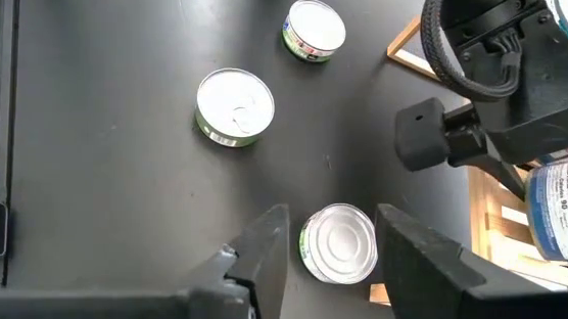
Tool tip moves 120mm along its heading. Still short of the lid at x=234, y=94 afterwards?
1) Yes
2) No
1
What depth would a depth sensor at the camera report for the can at x=313, y=26?
1) 2090mm
2) 455mm
3) 975mm
2
Up or down, in the image from the gripper's camera, to point the fingers at the can at x=313, y=26?
1) up
2) down
1
Looking at the image, how far left or right of the fingertips is the lid at x=234, y=94?
1) right: 87mm
2) left: 87mm
2
